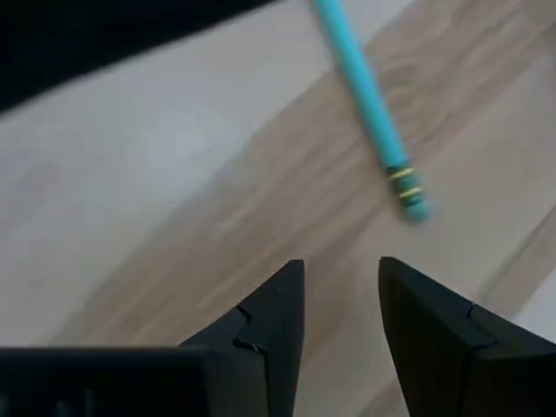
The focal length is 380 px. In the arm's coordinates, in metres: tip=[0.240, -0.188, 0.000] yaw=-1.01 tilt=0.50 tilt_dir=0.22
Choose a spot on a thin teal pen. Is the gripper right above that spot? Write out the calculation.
Thin teal pen: pixel (370, 100)
Going straight down, the gripper lands at: (333, 275)
Error right in the picture ~ 0.013 m
Error up in the picture ~ 0.060 m
Picture right, in the arm's axes = (cos(yaw), sin(yaw)) = (cos(-1.01), sin(-1.01)) = (0.532, -0.847)
Picture up, in the arm's axes = (-sin(yaw), cos(yaw)) = (0.847, 0.532)
Move = error right * picture right + error up * picture up = 0.013 * (0.532, -0.847) + 0.060 * (0.847, 0.532) = (0.058, 0.021) m
Goal = tip + move = (0.240, -0.188) + (0.058, 0.021) = (0.298, -0.167) m
Distance to move = sqrt(0.058**2 + 0.021**2) = 0.062 m
Lined up (within 0.02 m)? 0.062 >= 0.02, so no
